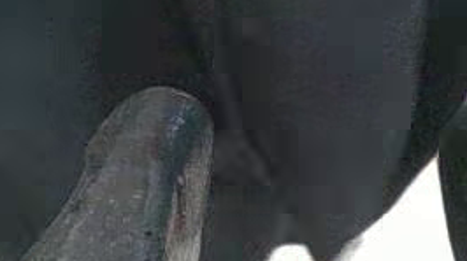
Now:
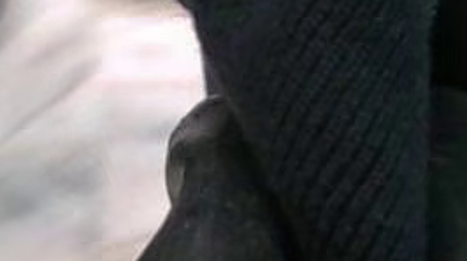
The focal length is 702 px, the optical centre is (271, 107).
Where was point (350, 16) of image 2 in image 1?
moved
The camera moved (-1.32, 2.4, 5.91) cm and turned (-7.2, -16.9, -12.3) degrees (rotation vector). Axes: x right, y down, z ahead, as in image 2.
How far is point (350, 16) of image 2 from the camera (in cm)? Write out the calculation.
In image 1: it moved, so can't triangulate
Depth ≈ 6.2 cm
